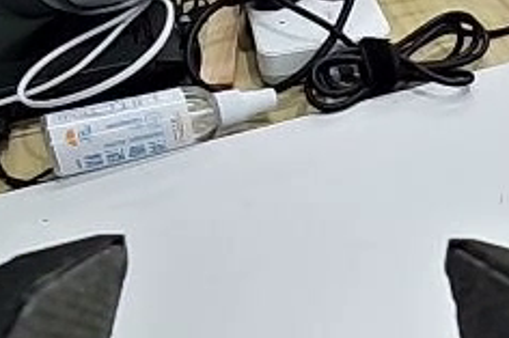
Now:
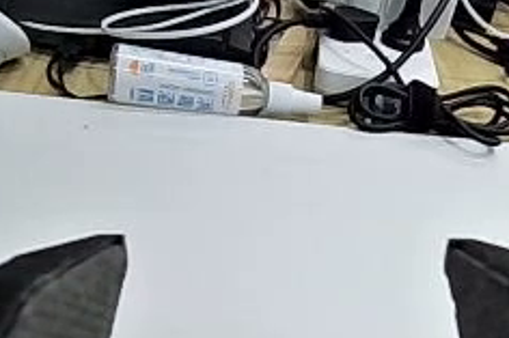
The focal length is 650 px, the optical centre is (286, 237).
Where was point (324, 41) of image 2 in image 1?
[254, 16]
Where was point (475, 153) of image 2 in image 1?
[450, 98]
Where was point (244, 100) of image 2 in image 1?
[196, 124]
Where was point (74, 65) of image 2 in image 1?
[7, 140]
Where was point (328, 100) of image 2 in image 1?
[281, 87]
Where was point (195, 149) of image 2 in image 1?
[165, 202]
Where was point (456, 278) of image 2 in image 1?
on the gripper
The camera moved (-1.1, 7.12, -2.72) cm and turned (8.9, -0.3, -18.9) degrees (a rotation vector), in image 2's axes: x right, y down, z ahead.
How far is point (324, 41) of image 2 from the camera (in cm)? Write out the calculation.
In image 1: (254, 16)
Lens distortion: small
Without the rotation = (254, 16) rotated by (-8.9, 0.3, 18.9) degrees = (313, 124)
Disparity in y = 124 - 41 = 83 px
Pixels from centre = 124 - 237 = -113 px
Depth = (focal length * move down - pixels from centre * move ahead) / disparity = (650 * 7.12 - (-113) * (-2.72)) / 83 = (4628 - 307.36) / 83 = 4320.64 / 83 = 52.1 cm
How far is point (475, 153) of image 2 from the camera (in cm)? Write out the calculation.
In image 1: (450, 98)
Lens distortion: small
Without the rotation = (450, 98) rotated by (-8.9, 0.3, 18.9) degrees = (471, 259)
Disparity in y = 259 - 153 = 106 px
Pixels from centre = 259 - 237 = 22 px
Depth = (focal length * move down - pixels from centre * move ahead) / disparity = (650 * 7.12 - 22 * (-2.72)) / 106 = (4628 - (-59.84)) / 106 = 4687.84 / 106 = 44.2 cm
